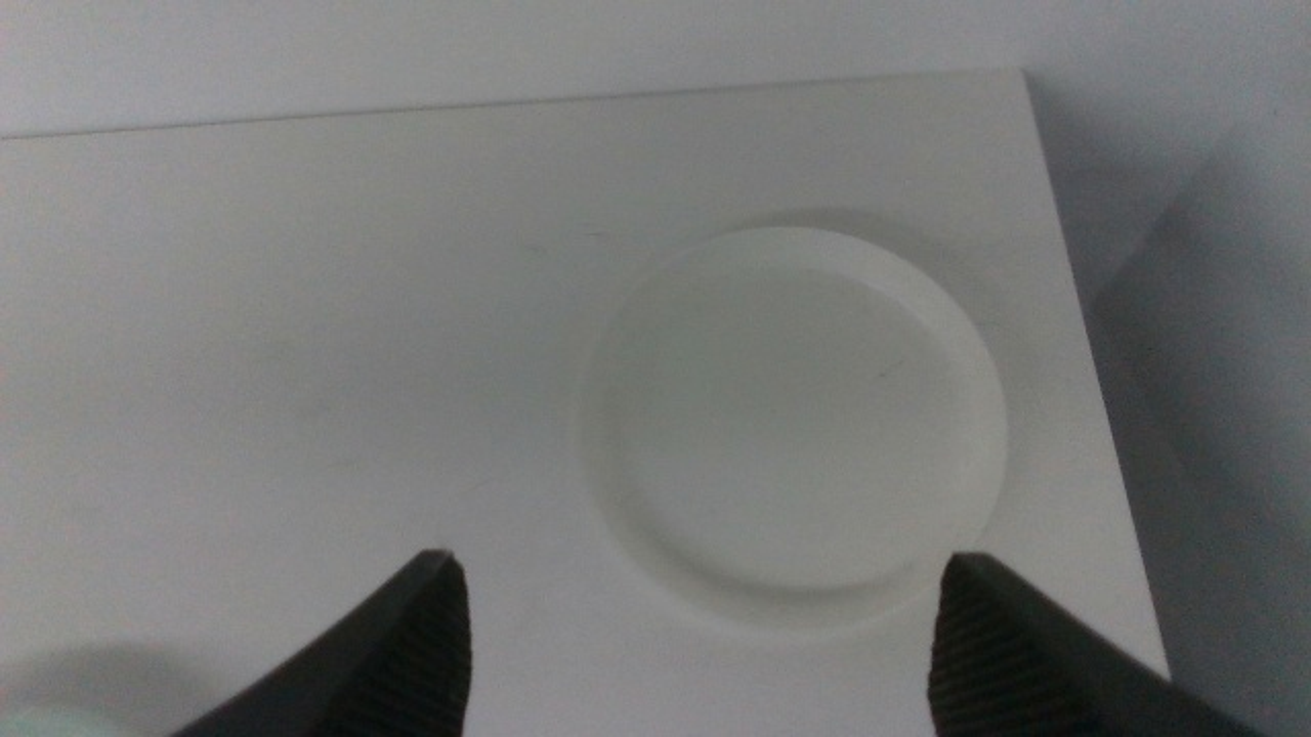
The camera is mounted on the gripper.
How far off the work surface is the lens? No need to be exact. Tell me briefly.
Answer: The lens's height over the work surface is 388 mm.
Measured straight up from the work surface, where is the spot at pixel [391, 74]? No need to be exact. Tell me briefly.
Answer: The spot at pixel [391, 74] is 28 mm above the work surface.
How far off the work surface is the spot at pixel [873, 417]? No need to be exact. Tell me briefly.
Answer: Relative to the work surface, the height of the spot at pixel [873, 417] is 0 mm.
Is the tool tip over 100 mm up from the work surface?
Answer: Yes.
